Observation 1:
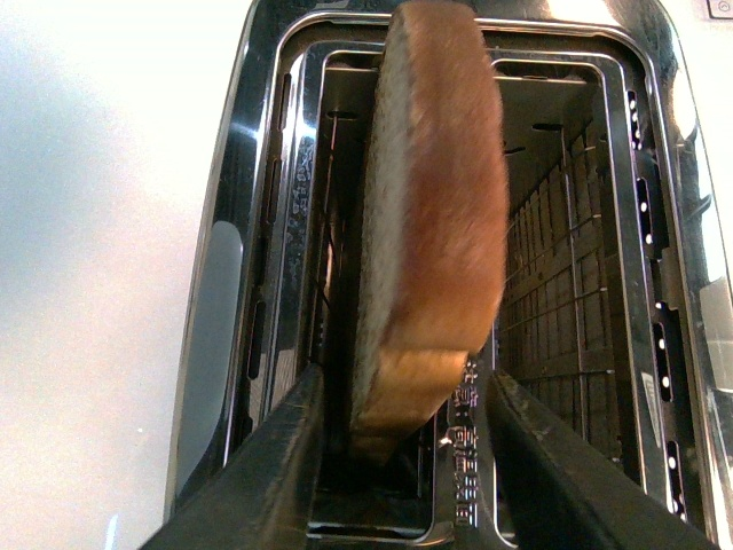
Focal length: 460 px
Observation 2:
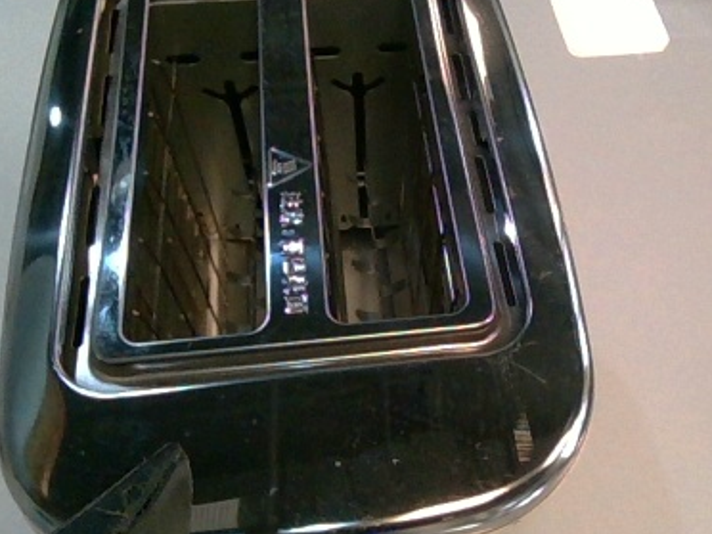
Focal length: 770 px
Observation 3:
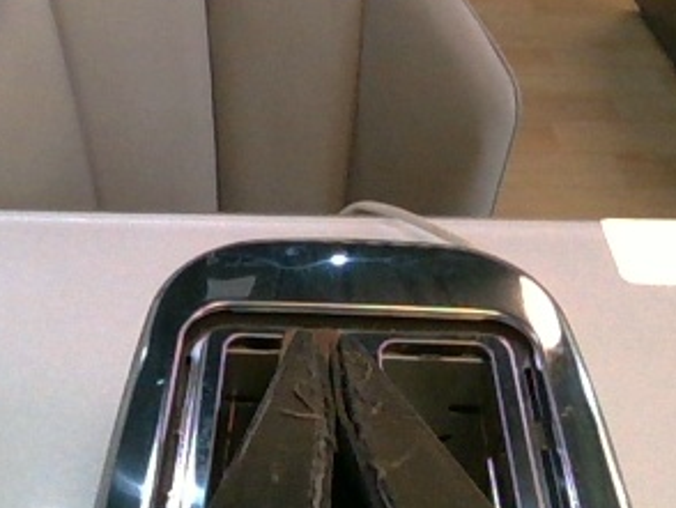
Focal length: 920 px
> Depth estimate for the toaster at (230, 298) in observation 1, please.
The toaster at (230, 298) in observation 1 sits about 12.3 cm away.
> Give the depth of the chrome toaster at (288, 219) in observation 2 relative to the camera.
Around 21.6 cm.
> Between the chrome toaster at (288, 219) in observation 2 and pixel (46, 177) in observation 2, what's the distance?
The distance is about 7.2 cm.
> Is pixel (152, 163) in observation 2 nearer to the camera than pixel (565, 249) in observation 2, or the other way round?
Pixel (565, 249) in observation 2 is the nearer one.
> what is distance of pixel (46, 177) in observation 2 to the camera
22.9 cm.
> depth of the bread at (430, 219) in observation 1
6.6 cm.
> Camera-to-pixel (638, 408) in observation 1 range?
Approximately 12.1 cm.
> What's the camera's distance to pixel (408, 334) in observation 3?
32.3 cm.
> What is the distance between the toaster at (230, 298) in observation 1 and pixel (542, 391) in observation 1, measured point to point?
About 13.3 cm.
